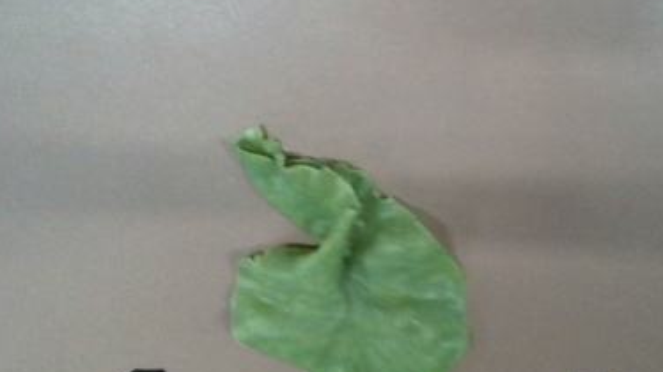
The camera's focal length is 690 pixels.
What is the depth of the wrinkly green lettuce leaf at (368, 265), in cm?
33.2
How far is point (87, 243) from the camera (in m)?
0.334
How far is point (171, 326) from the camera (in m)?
0.344
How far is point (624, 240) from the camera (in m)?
0.333
